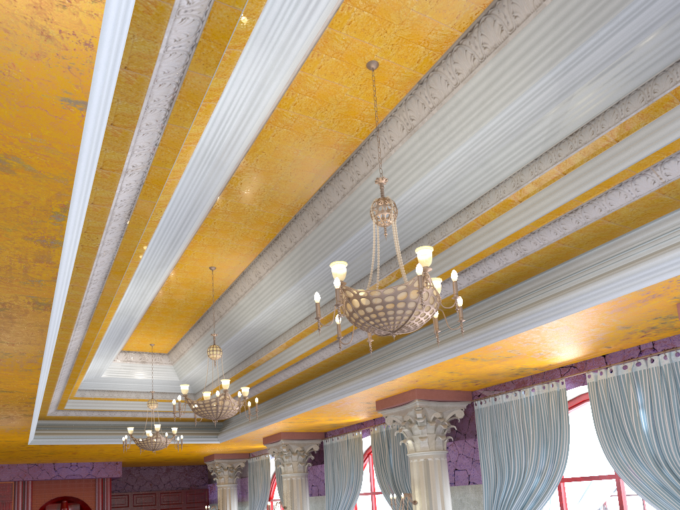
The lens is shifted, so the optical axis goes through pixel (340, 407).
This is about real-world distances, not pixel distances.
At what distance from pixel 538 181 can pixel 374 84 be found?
149cm

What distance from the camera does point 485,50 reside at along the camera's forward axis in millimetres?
3940

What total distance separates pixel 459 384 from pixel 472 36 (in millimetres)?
4644

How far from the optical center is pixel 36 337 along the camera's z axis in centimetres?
470

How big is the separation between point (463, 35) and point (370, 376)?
14.1 feet

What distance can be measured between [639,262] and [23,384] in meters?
6.21

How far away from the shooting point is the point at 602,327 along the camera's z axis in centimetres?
547

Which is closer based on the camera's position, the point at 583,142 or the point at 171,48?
the point at 171,48

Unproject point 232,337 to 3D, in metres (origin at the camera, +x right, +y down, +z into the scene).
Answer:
(-1.74, -1.14, 9.23)

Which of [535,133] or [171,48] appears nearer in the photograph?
[171,48]

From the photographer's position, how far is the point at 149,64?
261cm

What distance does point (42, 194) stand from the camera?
8.58ft

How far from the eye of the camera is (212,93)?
325cm

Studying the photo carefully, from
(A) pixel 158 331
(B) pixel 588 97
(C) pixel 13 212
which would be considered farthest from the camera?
(A) pixel 158 331

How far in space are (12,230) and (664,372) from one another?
595 centimetres

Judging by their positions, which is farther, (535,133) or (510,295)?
(510,295)

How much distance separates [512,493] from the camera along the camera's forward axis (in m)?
7.72

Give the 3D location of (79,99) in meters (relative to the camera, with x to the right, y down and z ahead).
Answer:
(-0.93, -1.10, 2.03)

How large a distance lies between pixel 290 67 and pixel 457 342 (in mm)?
3338

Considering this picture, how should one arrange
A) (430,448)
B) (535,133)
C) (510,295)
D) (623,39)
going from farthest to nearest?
(430,448) → (510,295) → (535,133) → (623,39)

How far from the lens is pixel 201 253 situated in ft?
23.6

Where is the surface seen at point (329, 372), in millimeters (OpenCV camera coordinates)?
(-167, -578, 9207)

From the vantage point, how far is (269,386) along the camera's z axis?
10.1 metres
